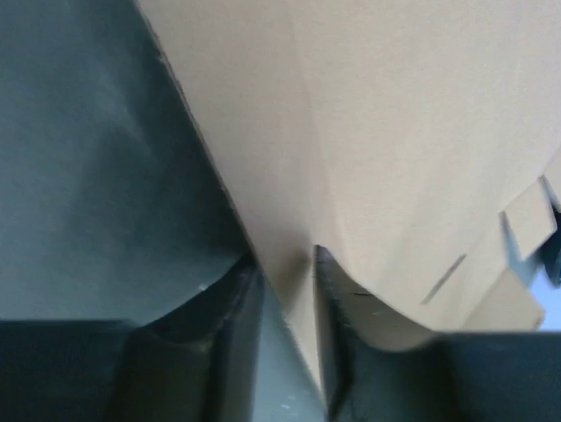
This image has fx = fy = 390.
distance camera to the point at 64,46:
89 millimeters
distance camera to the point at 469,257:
328 millimeters
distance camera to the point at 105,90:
97 millimeters
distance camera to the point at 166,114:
109 millimeters
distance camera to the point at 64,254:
106 millimeters
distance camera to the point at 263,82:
122 millimeters
